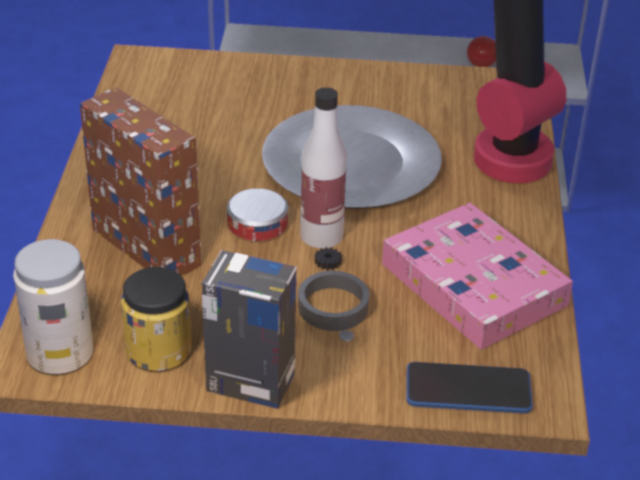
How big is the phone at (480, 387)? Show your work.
True size: about 14.8 cm
Opposite edges: (407, 383), (530, 391)
Size in the image = sqrt((530 - 407)^2 + (391 - 383)^2) = 123 px
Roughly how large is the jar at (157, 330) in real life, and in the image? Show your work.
True size: about 12.6 cm
Opposite edges: (152, 267), (161, 369)
Size in the image = sqrt((161 - 152)^2 + (369 - 267)^2) = 102 px
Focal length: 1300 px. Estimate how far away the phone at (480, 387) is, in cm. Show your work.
Distance from the camera = focal length * true size / size in the image = 1300 * 14.8 / 123 = 156.4 cm
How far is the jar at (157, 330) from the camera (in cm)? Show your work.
Distance from the camera = focal length * true size / size in the image = 1300 * 12.6 / 102 = 160.6 cm
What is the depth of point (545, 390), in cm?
158.2
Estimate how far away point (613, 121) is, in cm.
362.4
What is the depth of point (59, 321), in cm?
152.5
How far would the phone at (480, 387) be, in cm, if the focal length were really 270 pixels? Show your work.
Distance from the camera = focal length * true size / size in the image = 270 * 14.8 / 123 = 32.5 cm
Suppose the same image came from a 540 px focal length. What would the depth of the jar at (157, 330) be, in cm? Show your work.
Distance from the camera = focal length * true size / size in the image = 540 * 12.6 / 102 = 66.7 cm
